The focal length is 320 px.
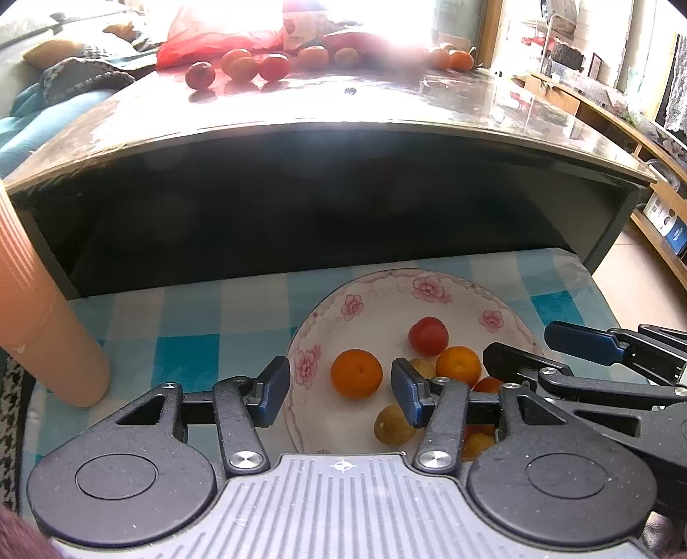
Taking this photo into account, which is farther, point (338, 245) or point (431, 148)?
point (338, 245)

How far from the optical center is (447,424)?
0.249ft

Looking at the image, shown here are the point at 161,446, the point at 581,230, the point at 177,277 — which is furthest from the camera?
the point at 581,230

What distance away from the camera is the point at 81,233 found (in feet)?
0.626

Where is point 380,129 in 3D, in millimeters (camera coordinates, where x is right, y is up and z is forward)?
(22, 94, 171)

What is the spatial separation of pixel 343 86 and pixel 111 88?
1.461 ft

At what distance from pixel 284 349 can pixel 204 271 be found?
0.318 feet

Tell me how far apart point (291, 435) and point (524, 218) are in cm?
26.6

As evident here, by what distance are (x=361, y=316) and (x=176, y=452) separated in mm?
183

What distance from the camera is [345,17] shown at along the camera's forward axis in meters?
0.407

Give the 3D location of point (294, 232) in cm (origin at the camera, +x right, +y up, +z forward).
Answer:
(-3.6, 4.3, 23.6)

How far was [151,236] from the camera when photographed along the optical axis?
21.1 cm

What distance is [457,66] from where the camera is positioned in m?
0.404

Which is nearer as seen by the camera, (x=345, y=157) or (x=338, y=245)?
(x=345, y=157)

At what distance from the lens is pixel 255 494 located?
0.170 ft

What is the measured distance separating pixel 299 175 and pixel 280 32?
1.525ft

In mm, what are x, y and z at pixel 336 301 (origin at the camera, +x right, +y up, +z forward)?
(-4, -8, 225)

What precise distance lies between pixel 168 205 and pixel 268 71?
0.150 meters

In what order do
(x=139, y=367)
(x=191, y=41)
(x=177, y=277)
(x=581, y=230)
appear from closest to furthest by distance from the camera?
(x=139, y=367), (x=177, y=277), (x=581, y=230), (x=191, y=41)

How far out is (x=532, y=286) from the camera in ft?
0.911

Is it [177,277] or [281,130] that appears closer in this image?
[281,130]

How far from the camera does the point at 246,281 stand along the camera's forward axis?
0.867 ft

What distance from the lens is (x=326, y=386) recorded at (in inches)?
7.98
